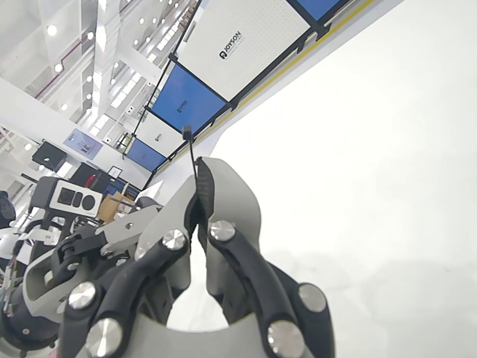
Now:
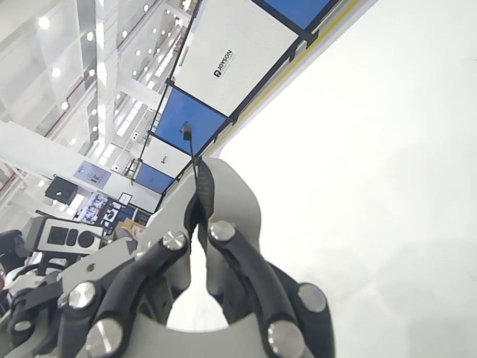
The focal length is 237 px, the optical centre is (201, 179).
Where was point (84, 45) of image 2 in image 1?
[85, 4]
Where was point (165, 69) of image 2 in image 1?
[168, 43]
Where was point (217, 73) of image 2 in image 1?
[223, 55]
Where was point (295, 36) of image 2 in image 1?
[307, 26]
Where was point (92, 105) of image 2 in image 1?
[88, 71]
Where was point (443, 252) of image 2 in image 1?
[421, 251]
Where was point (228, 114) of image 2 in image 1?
[228, 99]
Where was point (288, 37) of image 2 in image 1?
[299, 26]
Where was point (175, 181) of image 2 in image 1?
[167, 160]
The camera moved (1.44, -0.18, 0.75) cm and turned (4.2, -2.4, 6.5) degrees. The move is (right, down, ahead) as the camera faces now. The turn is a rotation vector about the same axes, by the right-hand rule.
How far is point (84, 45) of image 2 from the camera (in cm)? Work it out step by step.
In image 1: (85, 4)
Lens distortion: small
With the camera's turn undone = (85, 4) rotated by (-4.2, 2.4, -6.5) degrees = (85, 45)
Disparity in x = 85 - 84 = 1 px, too small to triangulate
Estimated depth ≈ 690.0 cm
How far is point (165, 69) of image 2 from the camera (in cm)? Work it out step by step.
In image 1: (168, 43)
Lens distortion: small
With the camera's turn undone = (168, 43) rotated by (-4.2, 2.4, -6.5) degrees = (166, 70)
Disparity in x = 166 - 165 = 1 px, too small to triangulate
Estimated depth ≈ 725.0 cm
